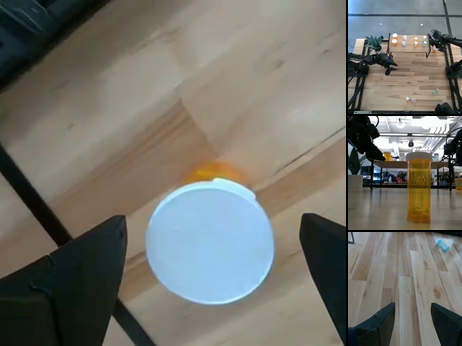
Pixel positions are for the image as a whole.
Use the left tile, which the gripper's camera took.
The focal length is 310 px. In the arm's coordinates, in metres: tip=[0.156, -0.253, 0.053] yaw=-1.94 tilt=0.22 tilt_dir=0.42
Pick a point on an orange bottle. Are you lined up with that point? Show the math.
Orange bottle: pixel (211, 241)
Where the gripper would land: (217, 227)
Gap right in the image: about -0.002 m
Gap up in the image: about -0.005 m
Image right, in the arm's axes = (cos(yaw), sin(yaw)) = (cos(-1.94), sin(-1.94)) = (-0.361, -0.933)
Image up, in the arm's axes = (-sin(yaw), cos(yaw)) = (0.933, -0.361)
Move = gap right * image right + gap up * image up = -0.002 * (-0.361, -0.933) + (-0.005) * (0.933, -0.361) = (-0.004, 0.004) m
New position = tip + move = (0.156, -0.253) + (-0.004, 0.004) = (0.152, -0.249) m
Length of the move = sqrt((-0.004)^2 + 0.004^2) = 0.006 m
Lined up (within 0.02 m)? 0.006 < 0.02, so yes
